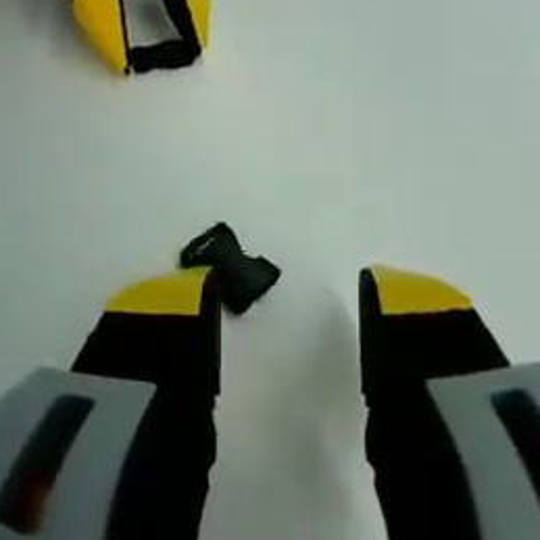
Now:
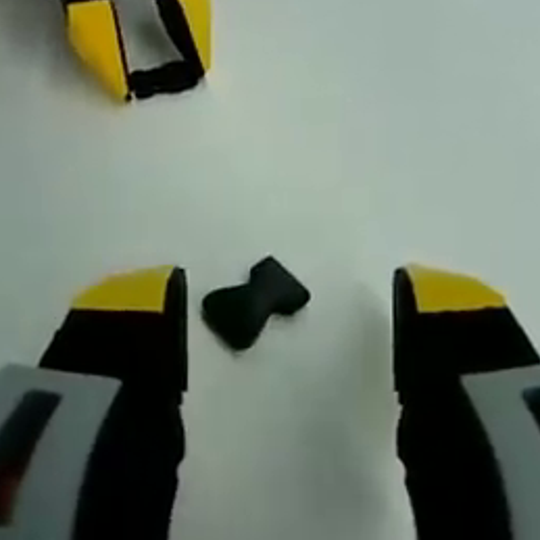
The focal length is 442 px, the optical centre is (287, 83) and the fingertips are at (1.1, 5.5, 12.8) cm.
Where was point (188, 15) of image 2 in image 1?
out of view
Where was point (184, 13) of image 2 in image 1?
out of view
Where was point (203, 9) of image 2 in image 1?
out of view
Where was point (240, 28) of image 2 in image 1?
[239, 13]
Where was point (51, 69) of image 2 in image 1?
[54, 42]
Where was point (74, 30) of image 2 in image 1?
[79, 4]
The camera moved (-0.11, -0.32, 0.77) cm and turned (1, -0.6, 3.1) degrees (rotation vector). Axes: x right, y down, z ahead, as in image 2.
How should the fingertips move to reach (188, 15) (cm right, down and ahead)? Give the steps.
In image 1: out of view, so can't triangulate
Depth by eye ≈ 21.1 cm
Right of the camera = (x − centre x) × depth ÷ focal length = (188 − 287) × 21.1 ÷ 442 = -4.7 cm
Down from the camera = (y − centre y) × depth ÷ focal length = (15 − 83) × 21.1 ÷ 442 = -3.2 cm
From the fingertips = (right, down, depth) − fingertips = (-4.7, -3.2, 21.1) − (1.1, 5.5, 12.8) = (-5.8, -8.7, 8.3) cm
Would closing now pinch that exact spot? no
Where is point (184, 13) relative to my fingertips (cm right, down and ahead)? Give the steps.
In image 1: out of view, so can't triangulate
Depth by eye ≈ 21.1 cm
Right of the camera ≈ -5.0 cm
Down from the camera ≈ -3.5 cm
From the fingertips = (right, down, depth) − fingertips = (-5.0, -3.5, 21.1) − (1.1, 5.5, 12.8) = (-6.1, -9.0, 8.3) cm
Would closing now pinch that exact spot? no
